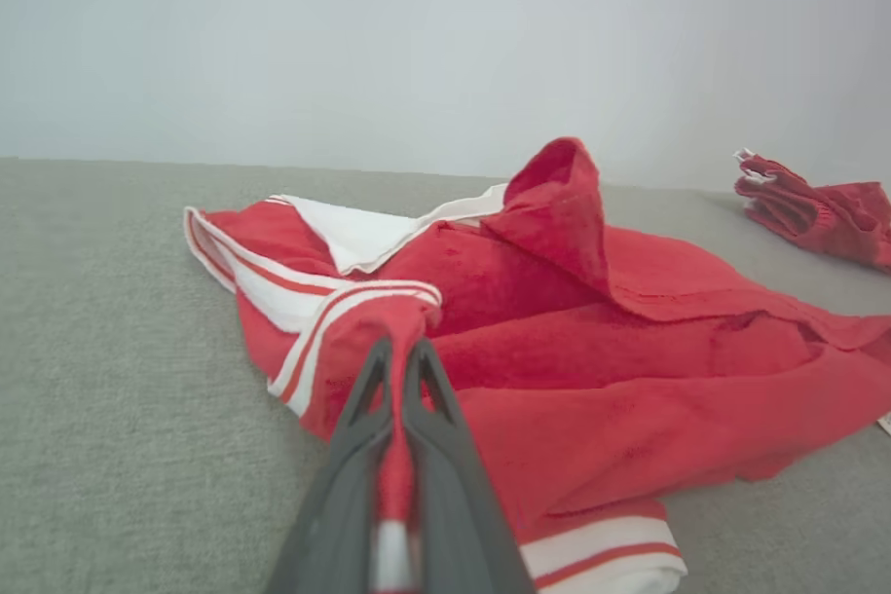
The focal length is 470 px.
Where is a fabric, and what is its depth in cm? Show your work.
Pixel: (832, 219)
Edge pixels: (824, 253), (845, 184)
Size in pixels = √((845 - 824)² + (253 - 184)²) = 72 px
Real size ≈ 6.4 cm
Depth = focal length · real size / size in pixels = 470 · 6.4 / 72 = 41.8 cm
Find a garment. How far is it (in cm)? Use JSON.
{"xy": [649, 375], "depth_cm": 19.5}
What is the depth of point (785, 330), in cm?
21.7
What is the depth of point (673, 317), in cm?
20.2
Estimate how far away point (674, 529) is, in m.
0.177
